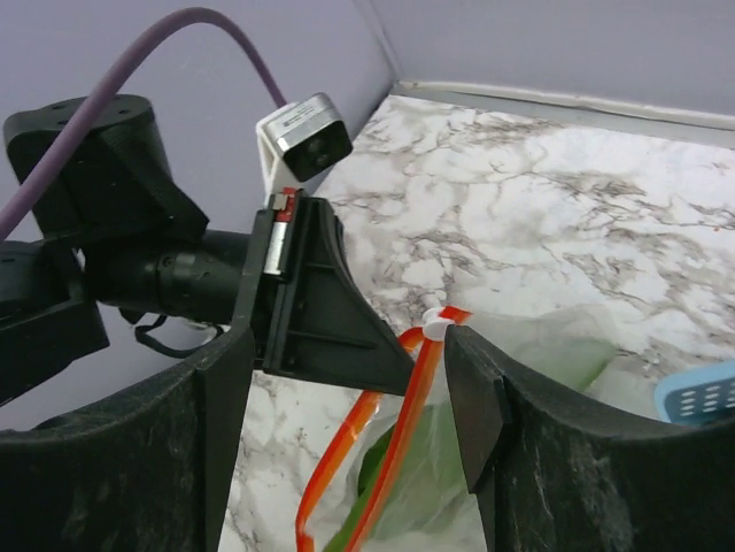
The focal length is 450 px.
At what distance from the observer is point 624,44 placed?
0.463 m

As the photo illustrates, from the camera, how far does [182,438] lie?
9.1 centimetres

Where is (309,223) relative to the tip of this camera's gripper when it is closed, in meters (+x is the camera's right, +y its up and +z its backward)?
(-0.026, 0.048, -0.101)

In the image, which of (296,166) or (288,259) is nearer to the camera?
(288,259)

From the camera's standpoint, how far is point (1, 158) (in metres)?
0.479

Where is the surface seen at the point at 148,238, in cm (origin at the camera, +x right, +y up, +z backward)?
(-12.6, 2.3, -25.7)

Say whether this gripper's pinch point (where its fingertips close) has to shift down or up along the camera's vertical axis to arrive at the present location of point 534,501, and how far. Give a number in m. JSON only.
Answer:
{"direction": "down", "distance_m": 0.019}

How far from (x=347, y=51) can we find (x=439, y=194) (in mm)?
294

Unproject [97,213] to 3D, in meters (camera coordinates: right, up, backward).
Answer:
(-0.139, 0.033, -0.228)

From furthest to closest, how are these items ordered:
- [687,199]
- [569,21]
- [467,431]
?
[569,21] → [687,199] → [467,431]

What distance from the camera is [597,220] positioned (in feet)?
1.536

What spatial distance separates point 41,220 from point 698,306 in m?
0.480

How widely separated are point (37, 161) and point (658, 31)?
1.706ft

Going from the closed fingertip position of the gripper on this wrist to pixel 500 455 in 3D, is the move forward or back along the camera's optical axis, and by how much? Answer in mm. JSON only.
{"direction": "back", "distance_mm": 56}

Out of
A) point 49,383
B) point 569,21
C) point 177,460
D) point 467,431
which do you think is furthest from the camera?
point 49,383

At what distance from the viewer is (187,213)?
9.77 inches

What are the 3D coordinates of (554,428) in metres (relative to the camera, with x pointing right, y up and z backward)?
(0.028, -0.023, -0.068)

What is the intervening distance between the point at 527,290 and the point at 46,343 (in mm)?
410

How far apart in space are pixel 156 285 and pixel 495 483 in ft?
0.721

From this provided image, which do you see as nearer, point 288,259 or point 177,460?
point 177,460

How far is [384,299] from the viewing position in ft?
1.828

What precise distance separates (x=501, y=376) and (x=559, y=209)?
448 millimetres

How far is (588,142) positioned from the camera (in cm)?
51.8

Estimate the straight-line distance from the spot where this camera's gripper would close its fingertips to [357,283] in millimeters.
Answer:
441

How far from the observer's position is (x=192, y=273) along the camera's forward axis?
251mm

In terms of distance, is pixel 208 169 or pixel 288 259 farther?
pixel 208 169

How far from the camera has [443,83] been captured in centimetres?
69.6
